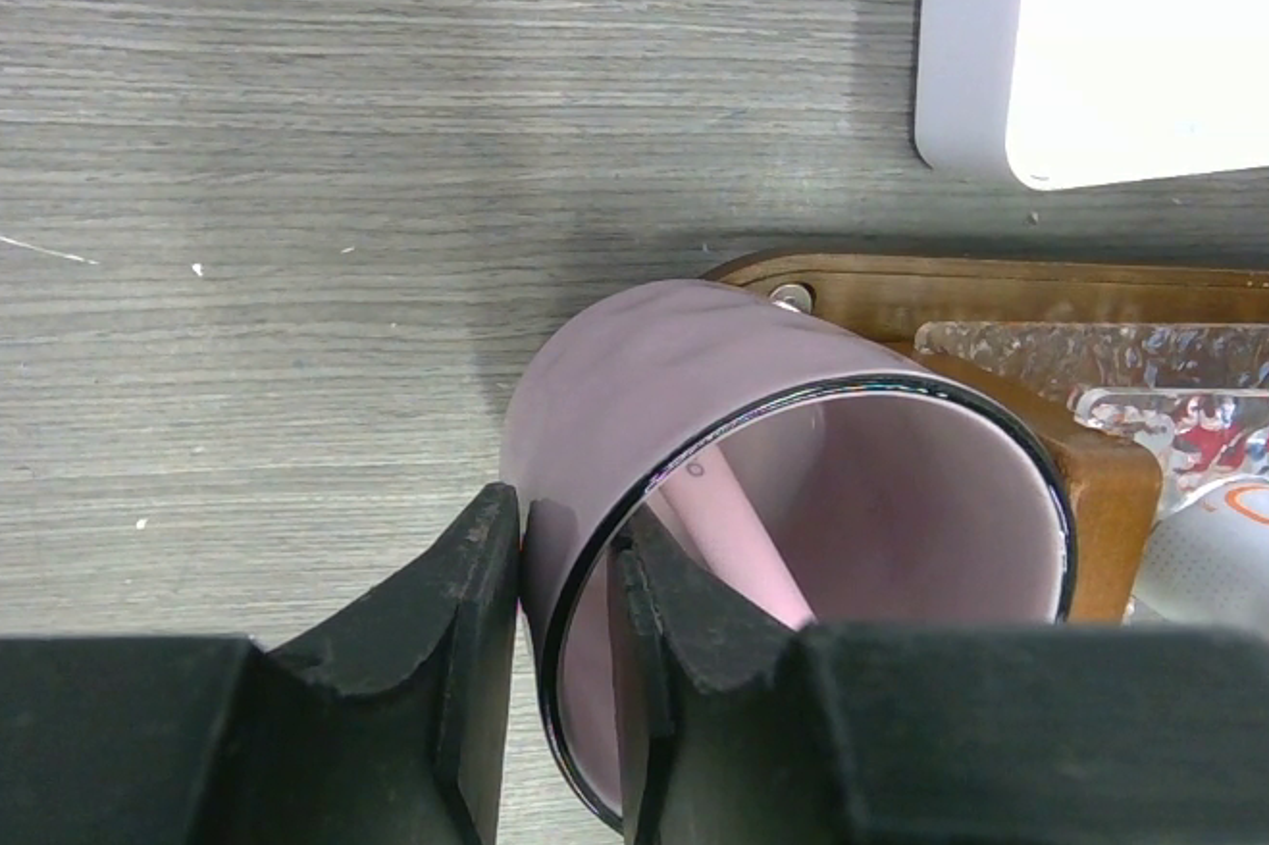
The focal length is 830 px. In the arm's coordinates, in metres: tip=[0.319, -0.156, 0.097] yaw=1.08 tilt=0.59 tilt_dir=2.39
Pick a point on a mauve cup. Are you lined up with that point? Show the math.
Mauve cup: pixel (900, 484)
Spot straight below the gripper: (559, 503)
Error right in the image ≈ 0.068 m
Error up in the image ≈ -0.001 m
Image right, in the arm's axes = (cos(yaw), sin(yaw)) = (cos(1.08), sin(1.08)) = (0.471, 0.882)
Image up, in the arm's axes = (-sin(yaw), cos(yaw)) = (-0.882, 0.471)
Move = error right × image right + error up × image up = 0.068 × (0.471, 0.882) + (-0.001) × (-0.882, 0.471) = (0.033, 0.060) m
Goal = tip + move = (0.319, -0.156) + (0.033, 0.060) = (0.352, -0.096) m
Distance to move = √(0.033² + 0.060²) = 0.068 m
Lined up (within 0.02 m)? 0.068 ≥ 0.02, so no
